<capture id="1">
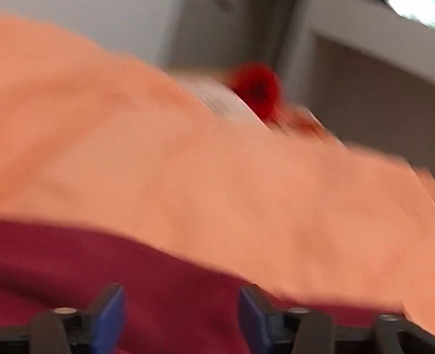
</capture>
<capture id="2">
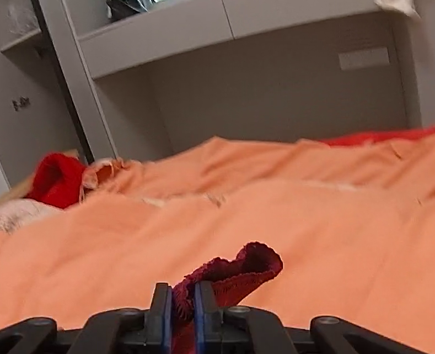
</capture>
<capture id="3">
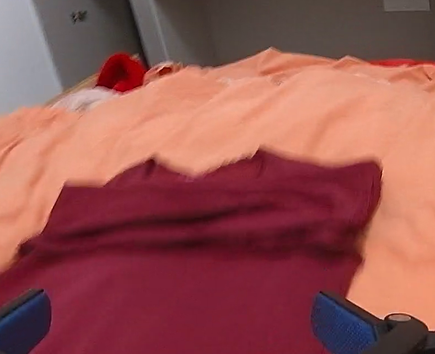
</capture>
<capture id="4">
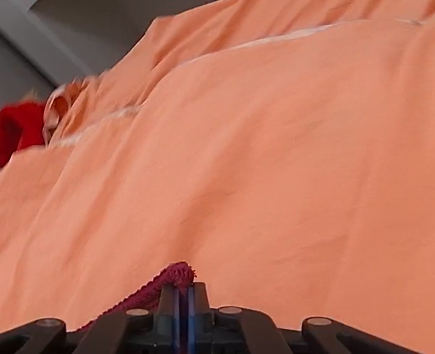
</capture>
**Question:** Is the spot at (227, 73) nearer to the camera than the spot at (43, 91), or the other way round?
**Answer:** The spot at (227, 73)

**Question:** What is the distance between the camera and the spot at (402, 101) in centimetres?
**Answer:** Roughly 24.1 cm

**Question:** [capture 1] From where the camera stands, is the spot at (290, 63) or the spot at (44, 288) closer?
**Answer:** The spot at (44, 288)

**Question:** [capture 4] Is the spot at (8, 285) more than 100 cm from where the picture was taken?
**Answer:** No

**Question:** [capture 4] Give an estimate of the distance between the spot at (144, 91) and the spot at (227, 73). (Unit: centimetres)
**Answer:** Roughly 47.1 cm

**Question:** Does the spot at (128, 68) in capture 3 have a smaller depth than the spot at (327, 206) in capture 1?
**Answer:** No

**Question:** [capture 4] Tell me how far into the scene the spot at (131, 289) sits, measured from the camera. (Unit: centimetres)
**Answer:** Roughly 27.6 cm

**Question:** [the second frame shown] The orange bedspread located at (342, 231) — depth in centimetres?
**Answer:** Roughly 48.3 cm

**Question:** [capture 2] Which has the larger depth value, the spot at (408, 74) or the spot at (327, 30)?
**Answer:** The spot at (327, 30)

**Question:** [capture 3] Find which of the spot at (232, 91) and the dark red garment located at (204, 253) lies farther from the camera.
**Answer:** The spot at (232, 91)

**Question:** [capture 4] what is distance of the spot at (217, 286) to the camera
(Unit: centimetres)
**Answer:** Roughly 24.1 cm

